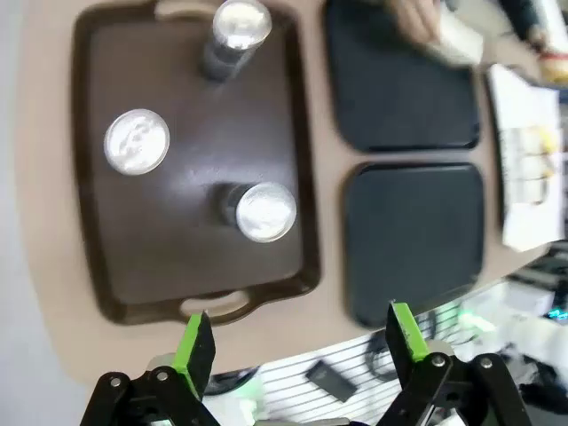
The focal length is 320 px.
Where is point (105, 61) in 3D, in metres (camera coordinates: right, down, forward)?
(-0.212, -0.185, 0.311)

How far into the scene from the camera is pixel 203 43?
0.351 metres

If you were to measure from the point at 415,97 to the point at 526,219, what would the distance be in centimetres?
43.5

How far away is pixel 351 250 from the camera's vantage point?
0.464 metres

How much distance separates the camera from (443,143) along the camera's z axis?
0.512 meters

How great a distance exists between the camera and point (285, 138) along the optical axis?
1.330ft

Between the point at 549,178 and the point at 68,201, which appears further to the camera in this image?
the point at 549,178

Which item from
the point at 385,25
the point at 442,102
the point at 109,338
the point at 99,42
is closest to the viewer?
the point at 99,42

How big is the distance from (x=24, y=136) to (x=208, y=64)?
24.0 cm

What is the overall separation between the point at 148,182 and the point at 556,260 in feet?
9.866

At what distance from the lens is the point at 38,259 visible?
31.3 cm

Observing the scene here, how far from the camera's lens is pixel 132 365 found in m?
0.372

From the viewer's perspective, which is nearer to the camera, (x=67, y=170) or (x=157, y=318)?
(x=67, y=170)

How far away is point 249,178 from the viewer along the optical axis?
1.296 feet

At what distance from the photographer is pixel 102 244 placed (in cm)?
34.0

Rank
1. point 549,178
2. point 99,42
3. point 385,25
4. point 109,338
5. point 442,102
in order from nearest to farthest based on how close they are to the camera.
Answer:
point 99,42 < point 109,338 < point 385,25 < point 442,102 < point 549,178

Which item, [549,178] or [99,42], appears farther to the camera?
[549,178]

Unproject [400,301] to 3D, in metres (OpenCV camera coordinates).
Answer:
(0.200, 0.144, 0.515)

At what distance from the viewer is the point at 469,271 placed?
0.573m

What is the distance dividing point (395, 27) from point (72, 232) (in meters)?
0.569

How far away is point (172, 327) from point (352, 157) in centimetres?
34.1

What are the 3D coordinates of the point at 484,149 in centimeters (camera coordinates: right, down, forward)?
(40.8, -13.8, 55.9)

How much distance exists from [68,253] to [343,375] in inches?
24.49
